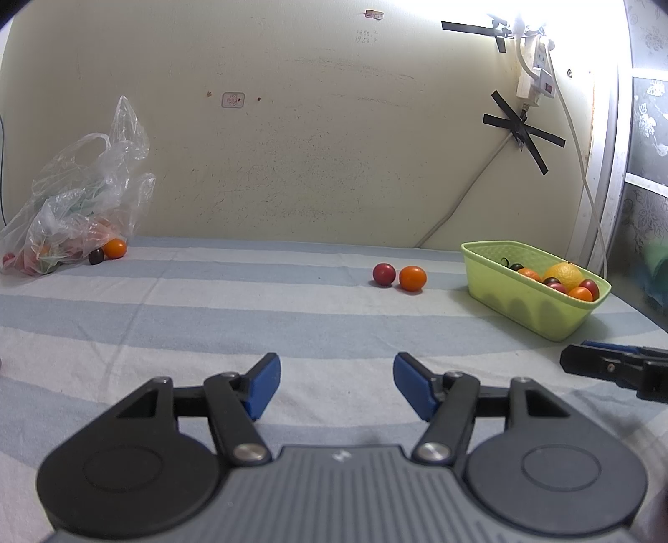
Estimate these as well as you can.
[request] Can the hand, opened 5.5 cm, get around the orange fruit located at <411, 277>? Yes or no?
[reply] Yes.
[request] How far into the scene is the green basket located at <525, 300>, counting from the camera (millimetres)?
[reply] Around 262 mm.
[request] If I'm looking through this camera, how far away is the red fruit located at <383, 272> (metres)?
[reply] Around 0.326 m.
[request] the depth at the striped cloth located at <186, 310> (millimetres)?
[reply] Around 243 mm.
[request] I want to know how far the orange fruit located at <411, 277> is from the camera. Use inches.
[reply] Around 12.6 in.
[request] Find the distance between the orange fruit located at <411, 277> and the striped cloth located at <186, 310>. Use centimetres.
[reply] Around 22.1 cm.
